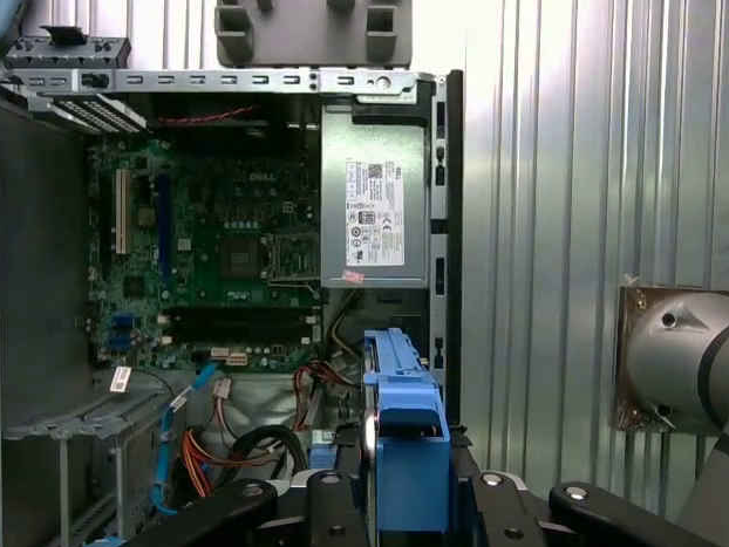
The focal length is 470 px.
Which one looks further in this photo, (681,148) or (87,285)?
(681,148)

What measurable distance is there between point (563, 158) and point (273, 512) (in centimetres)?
49.3

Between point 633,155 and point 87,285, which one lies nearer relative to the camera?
point 87,285

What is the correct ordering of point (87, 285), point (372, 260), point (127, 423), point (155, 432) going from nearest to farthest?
point (372, 260)
point (127, 423)
point (155, 432)
point (87, 285)

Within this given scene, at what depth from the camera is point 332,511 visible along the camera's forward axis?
0.097 meters

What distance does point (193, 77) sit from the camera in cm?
32.1

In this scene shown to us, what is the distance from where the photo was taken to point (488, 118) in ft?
1.632

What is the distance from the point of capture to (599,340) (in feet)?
1.642

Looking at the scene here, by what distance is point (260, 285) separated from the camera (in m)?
0.475

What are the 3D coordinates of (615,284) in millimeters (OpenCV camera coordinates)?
(273, 12, 501)

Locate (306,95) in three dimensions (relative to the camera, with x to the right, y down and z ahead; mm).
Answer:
(-41, -126, 327)

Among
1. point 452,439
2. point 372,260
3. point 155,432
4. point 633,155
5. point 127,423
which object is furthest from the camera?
point 633,155

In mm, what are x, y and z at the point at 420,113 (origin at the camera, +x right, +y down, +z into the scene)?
(39, -114, 329)

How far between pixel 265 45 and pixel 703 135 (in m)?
0.484

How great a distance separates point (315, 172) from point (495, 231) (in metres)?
0.200

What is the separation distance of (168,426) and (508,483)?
1.290 ft

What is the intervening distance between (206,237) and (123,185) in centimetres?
9.6

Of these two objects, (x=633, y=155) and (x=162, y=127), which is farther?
(x=633, y=155)

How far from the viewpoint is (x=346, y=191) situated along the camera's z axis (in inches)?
13.30

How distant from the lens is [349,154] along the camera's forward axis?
338 mm

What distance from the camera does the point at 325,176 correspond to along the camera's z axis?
0.338 meters

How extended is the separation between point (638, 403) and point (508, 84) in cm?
36.9

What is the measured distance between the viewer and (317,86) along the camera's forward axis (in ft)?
1.057
